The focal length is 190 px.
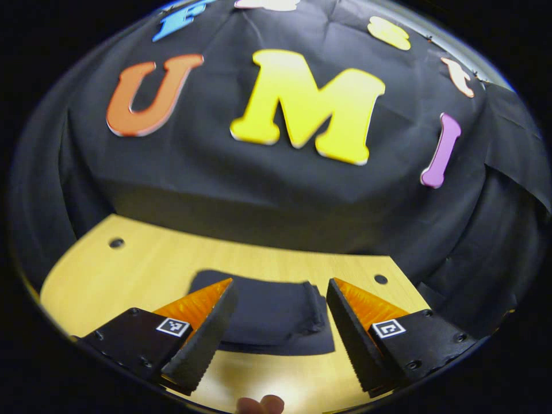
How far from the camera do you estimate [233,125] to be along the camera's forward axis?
1.122 ft

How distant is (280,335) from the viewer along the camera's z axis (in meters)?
0.257

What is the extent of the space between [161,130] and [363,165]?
48.9 cm

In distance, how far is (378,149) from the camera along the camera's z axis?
383 mm

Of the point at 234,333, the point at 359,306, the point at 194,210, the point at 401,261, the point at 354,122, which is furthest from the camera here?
the point at 401,261

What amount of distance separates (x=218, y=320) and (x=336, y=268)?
476 millimetres

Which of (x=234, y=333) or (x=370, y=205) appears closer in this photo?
(x=234, y=333)

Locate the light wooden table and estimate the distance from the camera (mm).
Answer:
[151, 264], 349 mm

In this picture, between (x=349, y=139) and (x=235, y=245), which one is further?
(x=235, y=245)

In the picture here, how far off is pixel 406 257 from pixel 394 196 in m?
0.371

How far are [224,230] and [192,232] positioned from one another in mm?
99

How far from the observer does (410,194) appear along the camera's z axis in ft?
1.494

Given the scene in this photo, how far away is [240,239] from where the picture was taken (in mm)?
504

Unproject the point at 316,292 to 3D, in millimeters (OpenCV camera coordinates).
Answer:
(92, 226, 379)

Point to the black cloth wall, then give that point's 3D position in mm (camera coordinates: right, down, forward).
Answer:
[289,190], at (31, -44, 418)

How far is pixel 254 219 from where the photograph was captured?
1.516 ft

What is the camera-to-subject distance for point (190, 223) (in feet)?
1.521

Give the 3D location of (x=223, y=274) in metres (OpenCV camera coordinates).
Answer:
(-0.124, 0.176, 0.389)

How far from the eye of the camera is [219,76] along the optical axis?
29.0 centimetres

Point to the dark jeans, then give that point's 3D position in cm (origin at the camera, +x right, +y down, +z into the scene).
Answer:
(272, 314), at (-1.1, 23.7, 30.3)
